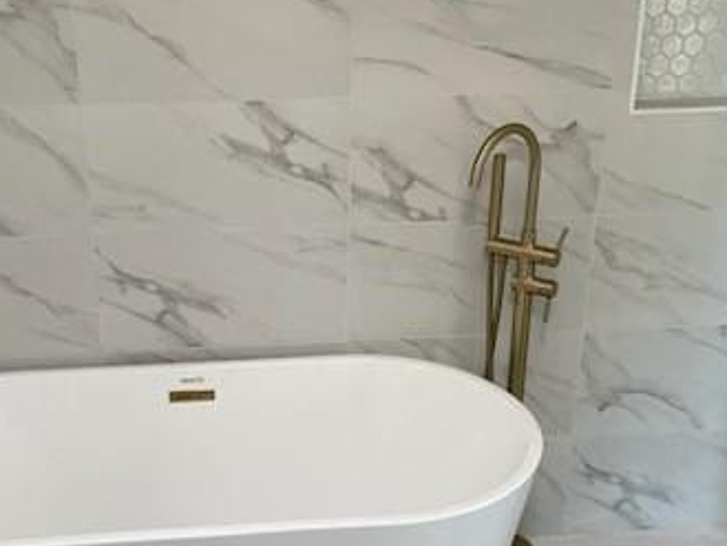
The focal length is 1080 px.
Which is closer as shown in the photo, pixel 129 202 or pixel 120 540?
pixel 120 540

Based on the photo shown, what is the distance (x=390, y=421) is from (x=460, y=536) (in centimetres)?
64

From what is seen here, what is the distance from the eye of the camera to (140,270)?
2.45m

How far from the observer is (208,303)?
8.19ft

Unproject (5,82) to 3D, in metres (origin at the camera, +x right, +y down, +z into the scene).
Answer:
(-0.76, -0.40, 2.27)

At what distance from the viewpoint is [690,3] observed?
252 centimetres

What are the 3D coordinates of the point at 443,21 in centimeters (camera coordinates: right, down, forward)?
(17, -54, 238)

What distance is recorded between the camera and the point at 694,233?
2.62 meters

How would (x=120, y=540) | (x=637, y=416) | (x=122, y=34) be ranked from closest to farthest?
(x=120, y=540), (x=122, y=34), (x=637, y=416)

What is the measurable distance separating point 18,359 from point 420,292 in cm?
96

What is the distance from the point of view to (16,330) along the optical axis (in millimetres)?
2449

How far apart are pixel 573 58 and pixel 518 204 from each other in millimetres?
343

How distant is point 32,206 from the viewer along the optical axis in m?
2.36

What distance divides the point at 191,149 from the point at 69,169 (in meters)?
0.27

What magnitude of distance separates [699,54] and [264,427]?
4.34 feet

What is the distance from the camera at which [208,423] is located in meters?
2.47

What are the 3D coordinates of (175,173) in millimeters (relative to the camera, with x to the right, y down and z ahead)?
(-419, -220, 2391)

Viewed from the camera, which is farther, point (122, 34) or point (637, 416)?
point (637, 416)

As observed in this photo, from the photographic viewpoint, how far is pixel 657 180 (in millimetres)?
2562

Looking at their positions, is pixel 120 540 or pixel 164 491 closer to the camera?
pixel 120 540

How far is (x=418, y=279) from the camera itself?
2.56m

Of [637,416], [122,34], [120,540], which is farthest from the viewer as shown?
[637,416]

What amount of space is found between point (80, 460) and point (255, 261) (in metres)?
0.62
